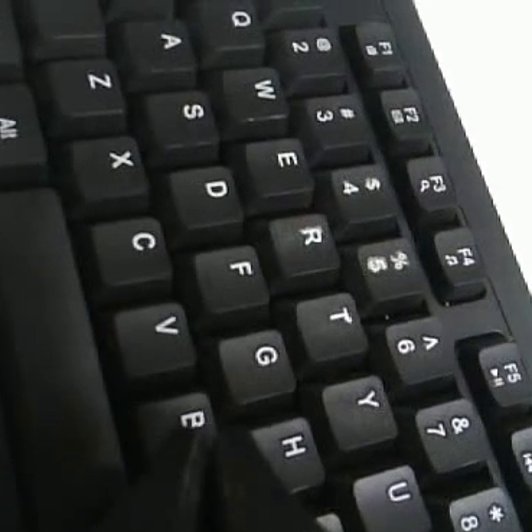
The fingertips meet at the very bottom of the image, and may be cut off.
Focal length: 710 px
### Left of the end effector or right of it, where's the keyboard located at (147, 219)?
left

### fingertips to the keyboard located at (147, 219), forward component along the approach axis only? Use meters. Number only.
0.045

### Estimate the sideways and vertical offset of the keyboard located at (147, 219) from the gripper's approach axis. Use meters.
left 0.012, up 0.041

